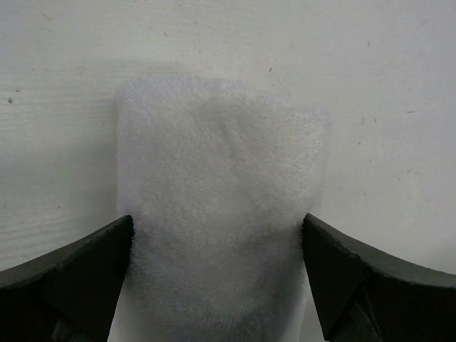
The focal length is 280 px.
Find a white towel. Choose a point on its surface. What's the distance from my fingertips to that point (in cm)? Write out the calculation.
Where the fingertips would meet: pixel (217, 219), depth ≈ 14.8 cm
White towel: pixel (222, 160), depth ≈ 14.6 cm
Ahead = object depth - fingertip depth = 14.6 - 14.8 = -0.2 cm
Right of the fingertips ≈ 0.3 cm
Down from the fingertips ≈ -3.1 cm
Distance = √(ahead² + right² + down²) = √((-0.2)² + 0.3² + (-3.1)²) = 3.1 cm
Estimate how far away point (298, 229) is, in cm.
15.0
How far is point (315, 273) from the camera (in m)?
0.124
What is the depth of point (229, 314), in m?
0.141
